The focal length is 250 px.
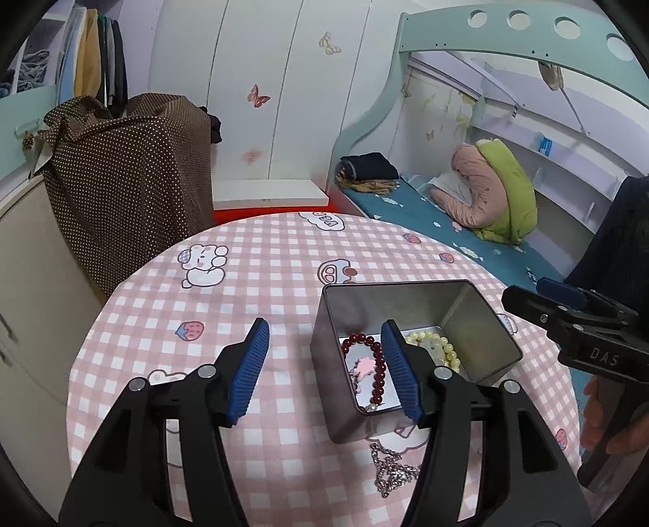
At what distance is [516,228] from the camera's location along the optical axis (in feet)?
3.605

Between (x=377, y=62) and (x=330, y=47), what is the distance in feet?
1.008

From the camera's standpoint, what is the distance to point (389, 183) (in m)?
1.372

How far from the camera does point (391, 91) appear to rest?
1244 mm

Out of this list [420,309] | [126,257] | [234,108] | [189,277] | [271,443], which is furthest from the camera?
[234,108]

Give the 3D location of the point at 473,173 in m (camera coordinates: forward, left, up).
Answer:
(1.193, -0.860, 0.506)

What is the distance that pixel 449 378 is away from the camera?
7.0 cm

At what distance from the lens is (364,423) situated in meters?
0.106

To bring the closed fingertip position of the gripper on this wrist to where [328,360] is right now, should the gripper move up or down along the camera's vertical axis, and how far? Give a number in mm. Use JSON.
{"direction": "down", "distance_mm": 27}

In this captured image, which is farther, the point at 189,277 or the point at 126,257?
the point at 126,257

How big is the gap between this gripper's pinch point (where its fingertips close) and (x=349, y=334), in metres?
0.088

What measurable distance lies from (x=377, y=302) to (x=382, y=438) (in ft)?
0.353

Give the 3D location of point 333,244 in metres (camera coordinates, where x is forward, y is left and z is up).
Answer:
(0.339, -0.011, 0.022)

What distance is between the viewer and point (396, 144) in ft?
4.960

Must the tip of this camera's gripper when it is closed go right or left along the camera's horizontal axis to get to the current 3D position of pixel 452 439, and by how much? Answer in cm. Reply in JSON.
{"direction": "right", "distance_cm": 3.3}

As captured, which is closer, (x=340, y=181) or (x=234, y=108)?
(x=234, y=108)

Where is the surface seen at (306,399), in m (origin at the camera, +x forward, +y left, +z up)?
(0.163, 0.014, -0.102)

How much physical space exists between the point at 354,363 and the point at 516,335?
0.749 ft

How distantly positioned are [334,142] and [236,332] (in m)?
1.431

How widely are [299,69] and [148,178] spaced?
104.0cm

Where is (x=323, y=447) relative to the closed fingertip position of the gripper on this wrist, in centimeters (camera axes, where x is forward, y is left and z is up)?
(0.3, 0.1, -9.2)

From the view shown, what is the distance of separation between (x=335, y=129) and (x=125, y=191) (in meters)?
1.200

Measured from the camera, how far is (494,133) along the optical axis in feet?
4.539

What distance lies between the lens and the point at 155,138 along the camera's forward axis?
17.92 inches

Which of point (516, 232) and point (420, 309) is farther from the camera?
point (516, 232)

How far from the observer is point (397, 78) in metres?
1.193

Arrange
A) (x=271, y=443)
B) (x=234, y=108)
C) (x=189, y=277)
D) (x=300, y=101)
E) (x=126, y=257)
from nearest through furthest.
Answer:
1. (x=271, y=443)
2. (x=189, y=277)
3. (x=126, y=257)
4. (x=234, y=108)
5. (x=300, y=101)
